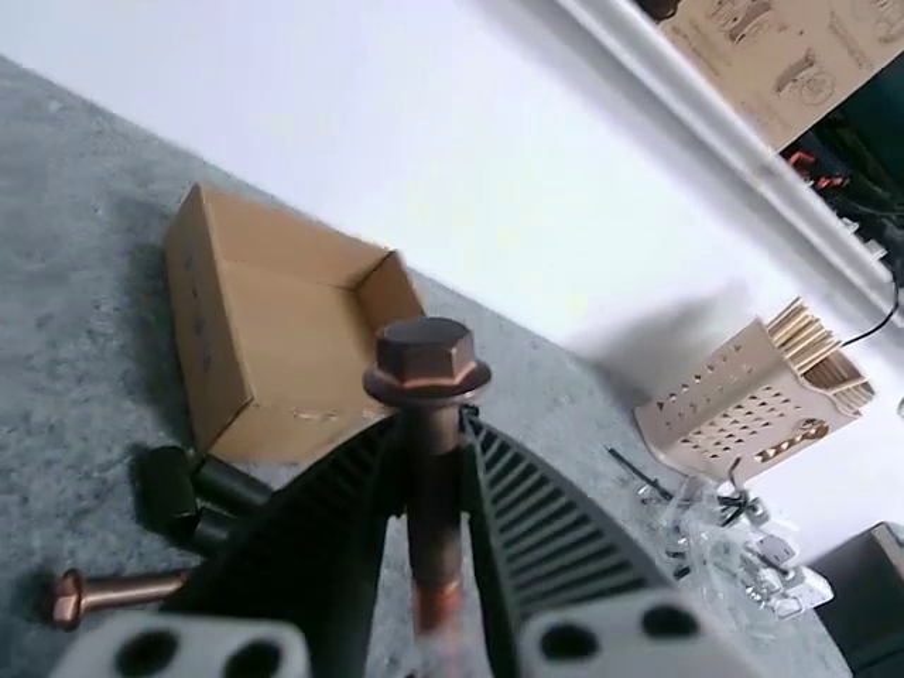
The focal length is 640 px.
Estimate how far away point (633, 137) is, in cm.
52.5
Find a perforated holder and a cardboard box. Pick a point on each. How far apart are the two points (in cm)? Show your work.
Perforated holder: pixel (745, 406), depth ~ 59.4 cm
Cardboard box: pixel (284, 300), depth ~ 42.0 cm
Difference across the image ~ 39.2 cm
Depth difference = 59.4 - 42.0 = 17.4 cm
Total distance = sqrt(difference across the image**2 + depth difference**2) = sqrt(39.2**2 + 17.4**2) = 42.9 cm
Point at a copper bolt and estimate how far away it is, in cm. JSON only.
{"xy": [79, 596], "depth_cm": 22.1}
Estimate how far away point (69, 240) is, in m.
0.339
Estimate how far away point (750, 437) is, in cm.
62.6
